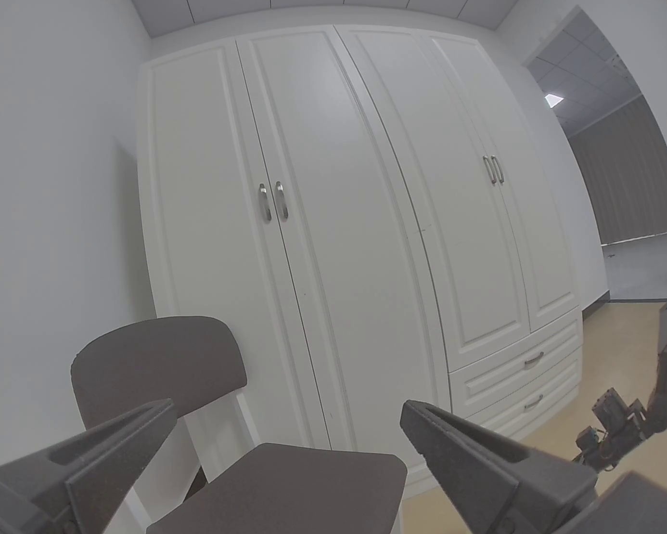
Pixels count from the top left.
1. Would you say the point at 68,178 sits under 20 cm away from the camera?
No
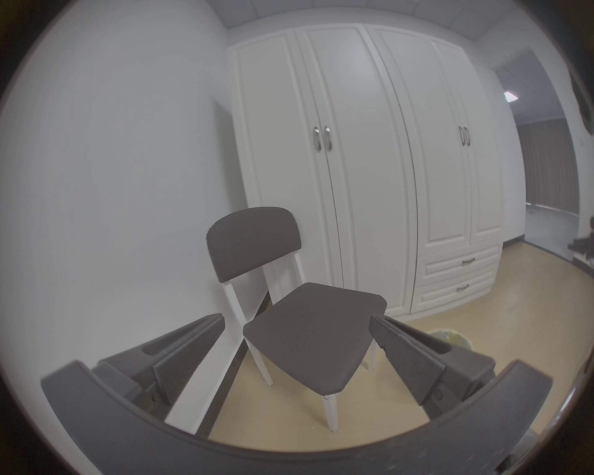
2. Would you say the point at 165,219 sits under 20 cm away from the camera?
No
